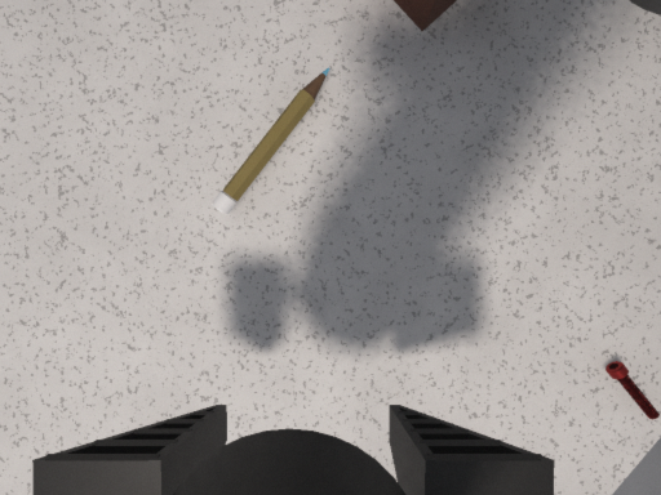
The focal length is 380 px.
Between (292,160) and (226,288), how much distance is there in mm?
82

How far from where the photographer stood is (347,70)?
21.8 cm

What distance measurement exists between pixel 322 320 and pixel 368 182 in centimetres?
8.3

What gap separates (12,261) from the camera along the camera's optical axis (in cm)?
22.0

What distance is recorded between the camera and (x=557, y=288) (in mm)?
215

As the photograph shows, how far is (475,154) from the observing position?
0.216 metres

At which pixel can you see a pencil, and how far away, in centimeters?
[269,145], 20.8 centimeters

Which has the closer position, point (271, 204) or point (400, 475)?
point (400, 475)

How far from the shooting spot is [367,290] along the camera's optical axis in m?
0.217

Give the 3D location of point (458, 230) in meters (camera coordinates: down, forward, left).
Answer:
(-0.010, 0.216, -0.072)

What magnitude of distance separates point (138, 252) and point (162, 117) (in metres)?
0.078

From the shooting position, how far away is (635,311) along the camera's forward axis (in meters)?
0.214

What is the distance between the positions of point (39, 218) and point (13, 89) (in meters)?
0.076

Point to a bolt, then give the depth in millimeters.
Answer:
[631,388], 207 millimeters

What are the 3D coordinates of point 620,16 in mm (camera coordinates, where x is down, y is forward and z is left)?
(-130, 216, -163)

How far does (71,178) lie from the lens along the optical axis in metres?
0.220

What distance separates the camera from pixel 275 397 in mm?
217

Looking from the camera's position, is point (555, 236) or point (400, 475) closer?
point (400, 475)

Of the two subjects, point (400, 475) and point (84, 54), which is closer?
point (400, 475)
